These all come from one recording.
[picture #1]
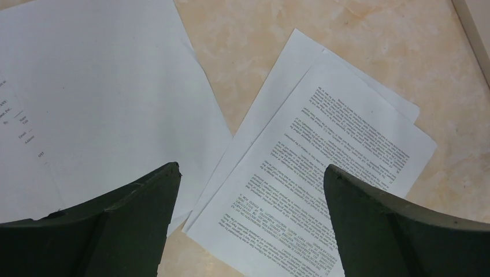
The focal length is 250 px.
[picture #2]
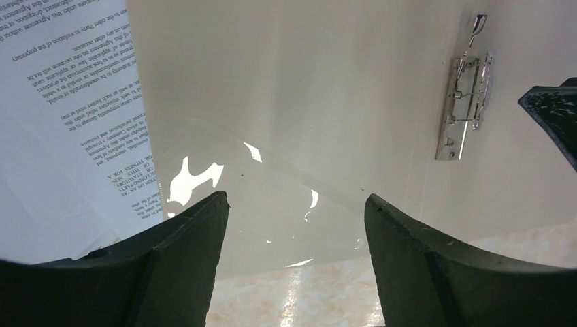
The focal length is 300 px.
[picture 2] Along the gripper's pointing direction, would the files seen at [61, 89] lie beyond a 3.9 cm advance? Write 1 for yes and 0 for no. 1
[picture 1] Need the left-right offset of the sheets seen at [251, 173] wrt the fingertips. For the sheets seen at [251, 173]: 0.3 cm right.
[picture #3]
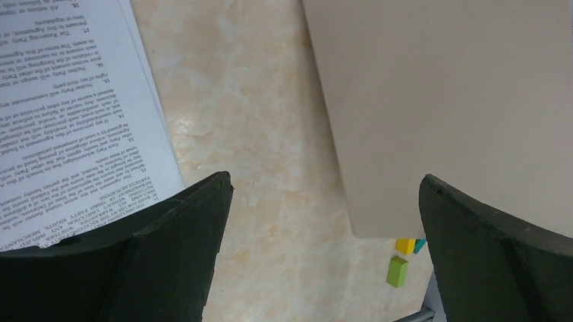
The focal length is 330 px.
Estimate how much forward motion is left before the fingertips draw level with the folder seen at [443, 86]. 16.1 cm ahead.
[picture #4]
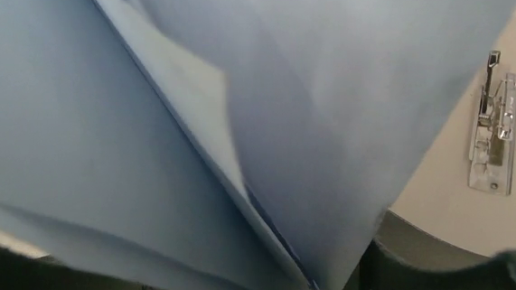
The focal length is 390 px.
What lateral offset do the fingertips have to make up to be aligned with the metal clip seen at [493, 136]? 18.5 cm right, roughly.
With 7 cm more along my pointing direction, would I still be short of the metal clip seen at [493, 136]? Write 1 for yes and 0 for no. 1
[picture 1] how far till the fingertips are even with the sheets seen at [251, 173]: Roughly 9.0 cm ahead of the tips.
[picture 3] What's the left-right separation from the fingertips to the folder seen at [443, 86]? Roughly 11.7 cm right.
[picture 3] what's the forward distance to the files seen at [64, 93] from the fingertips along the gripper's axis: About 10.0 cm.
